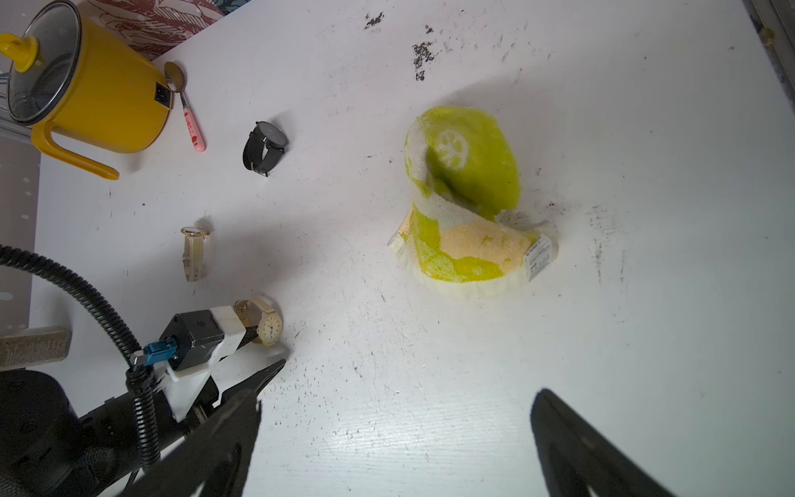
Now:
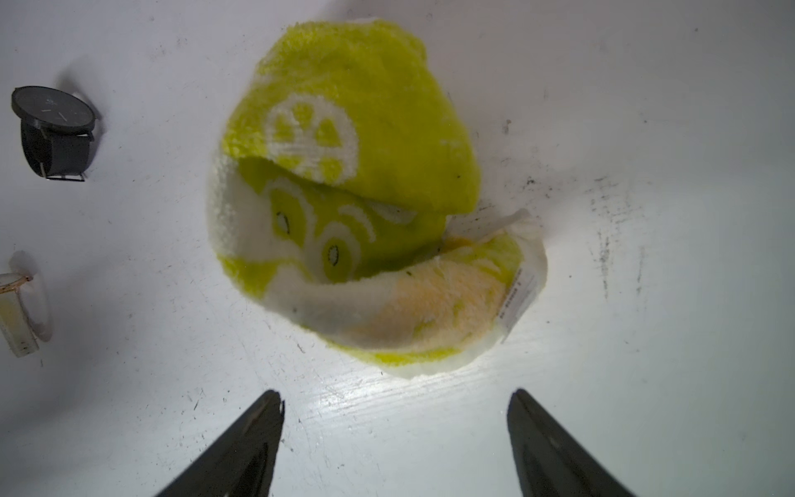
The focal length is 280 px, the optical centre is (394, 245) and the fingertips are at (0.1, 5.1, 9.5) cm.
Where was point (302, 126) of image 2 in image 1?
[450, 140]
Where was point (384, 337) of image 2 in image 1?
[467, 235]
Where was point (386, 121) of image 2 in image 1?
[480, 146]
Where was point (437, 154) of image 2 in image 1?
[500, 168]
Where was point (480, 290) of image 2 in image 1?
[516, 237]
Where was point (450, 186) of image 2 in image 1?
[504, 188]
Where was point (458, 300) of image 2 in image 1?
[505, 235]
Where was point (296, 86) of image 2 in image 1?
[447, 127]
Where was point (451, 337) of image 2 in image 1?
[499, 255]
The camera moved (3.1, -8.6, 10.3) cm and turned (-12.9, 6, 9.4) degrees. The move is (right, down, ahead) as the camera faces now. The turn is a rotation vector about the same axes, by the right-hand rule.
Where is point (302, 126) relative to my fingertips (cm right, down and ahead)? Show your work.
Match in image 1: (450, 140)
Lens distortion: small
Corrected for the turn = (450, 140) rotated by (12.9, -6, -9.4) degrees = (400, 56)
Disparity in x = 400 - 302 = 98 px
Pixels from centre = 400 - 394 = 6 px
Depth = (focal length · move right - pixels from centre · move ahead) / disparity = (280 · 3.1 - 6 · 10.3) / 98 = (868 - 61.8) / 98 = 806.2 / 98 = 8.2 cm
Right of the camera ≈ -2.7 cm
Down from the camera ≈ -3.3 cm
Offset = (right, down, depth) - fingertips = (-2.7, -3.3, 8.2) - (0.1, 5.1, 9.5) = (-2.8, -8.4, -1.3) cm
Is that point where the fingertips would close? no
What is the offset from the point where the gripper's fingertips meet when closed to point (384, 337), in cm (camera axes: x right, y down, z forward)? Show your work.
Match in image 1: (467, 235)
Lens distortion: small
Corrected for the turn = (467, 235) rotated by (12.9, -6, -9.4) degrees = (431, 162)
Disparity in y = 162 - 337 = -175 px
Pixels from centre = 162 - 245 = -83 px
Depth = (focal length · move down - pixels from centre · move ahead) / disparity = (280 · (-8.6) - (-83) · 10.3) / (-175) = (-2408 - (-854.9)) / (-175) = -1553.1 / (-175) = 8.9 cm
Right of the camera ≈ -0.3 cm
Down from the camera ≈ 2.7 cm
Offset = (right, down, depth) - fingertips = (-0.3, 2.7, 8.9) - (0.1, 5.1, 9.5) = (-0.4, -2.4, -0.6) cm
Is that point where the fingertips would close? no
